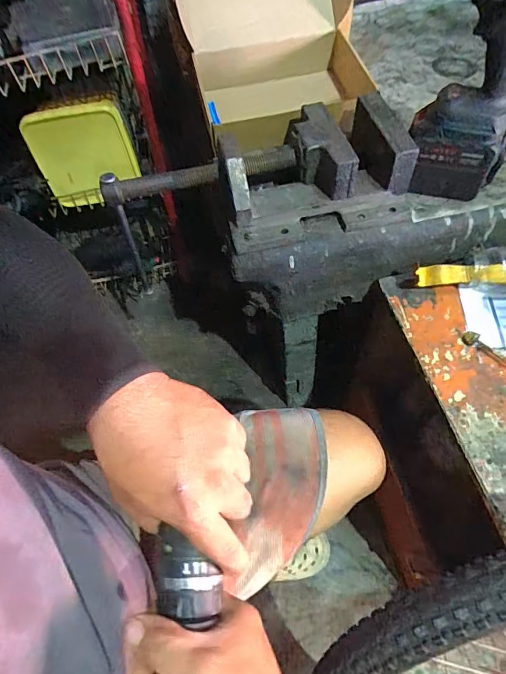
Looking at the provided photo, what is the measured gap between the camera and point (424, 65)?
0.805 m

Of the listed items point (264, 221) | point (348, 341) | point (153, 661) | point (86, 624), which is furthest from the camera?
point (348, 341)

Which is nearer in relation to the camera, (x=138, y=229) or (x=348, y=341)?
(x=348, y=341)

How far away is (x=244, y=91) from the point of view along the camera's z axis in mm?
806

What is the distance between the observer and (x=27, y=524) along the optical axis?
0.298 m

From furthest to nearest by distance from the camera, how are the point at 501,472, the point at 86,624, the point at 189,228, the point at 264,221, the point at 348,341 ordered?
1. the point at 189,228
2. the point at 348,341
3. the point at 264,221
4. the point at 501,472
5. the point at 86,624

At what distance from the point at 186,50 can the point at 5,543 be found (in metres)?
0.824

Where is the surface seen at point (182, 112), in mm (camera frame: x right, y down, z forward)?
(-164, -526, 976)

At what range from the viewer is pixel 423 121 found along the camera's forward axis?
1.850 feet

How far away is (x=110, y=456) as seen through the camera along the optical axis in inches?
11.51

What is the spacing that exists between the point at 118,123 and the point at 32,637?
2.750ft

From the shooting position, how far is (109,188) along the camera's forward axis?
55.7 cm

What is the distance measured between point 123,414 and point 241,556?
5.45 inches

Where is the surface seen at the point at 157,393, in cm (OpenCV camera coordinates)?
(-6.9, 4.1, 30.2)

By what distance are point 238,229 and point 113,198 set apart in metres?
0.175

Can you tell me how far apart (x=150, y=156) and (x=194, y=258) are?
369 millimetres

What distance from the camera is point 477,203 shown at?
0.609 meters

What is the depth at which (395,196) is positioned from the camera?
589mm

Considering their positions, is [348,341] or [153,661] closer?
[153,661]

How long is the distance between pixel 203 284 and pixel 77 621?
110.2cm

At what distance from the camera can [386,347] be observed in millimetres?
758

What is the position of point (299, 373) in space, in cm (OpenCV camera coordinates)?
(9.9, 7.8, 88.3)

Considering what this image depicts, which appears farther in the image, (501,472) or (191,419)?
(501,472)
